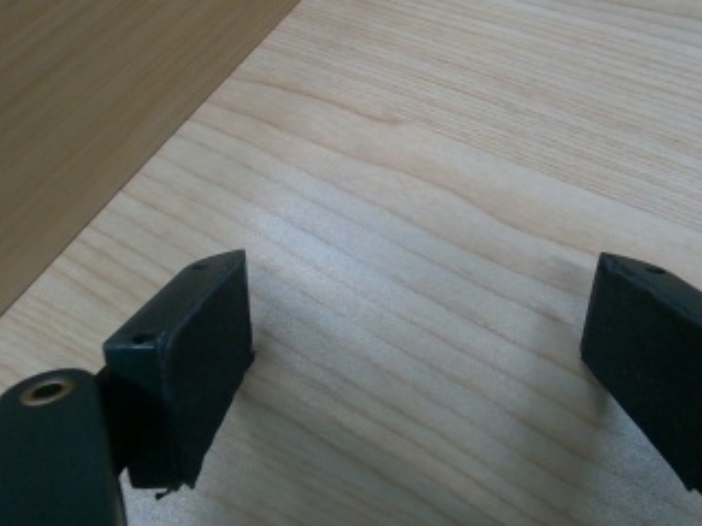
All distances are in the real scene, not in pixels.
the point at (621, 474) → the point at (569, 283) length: 4cm
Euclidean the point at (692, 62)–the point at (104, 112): 17cm
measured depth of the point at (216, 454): 9cm
